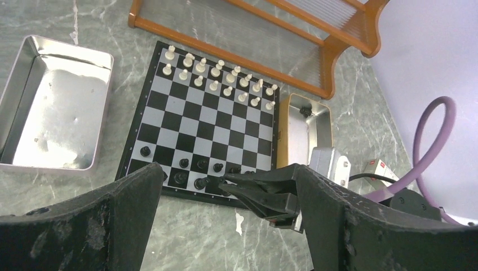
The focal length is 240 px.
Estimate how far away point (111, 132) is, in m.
0.40
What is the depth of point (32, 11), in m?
0.40
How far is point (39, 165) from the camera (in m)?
0.34
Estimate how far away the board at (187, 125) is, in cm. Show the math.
True span: about 28.0 cm
Edges: (136, 109), (276, 155)
Span in pixels = sqrt((276 - 136)^2 + (155 - 109)^2) = 147 px
Distance = focal length * true span / span in pixels = 240 * 28.0 / 147 = 45.7 cm
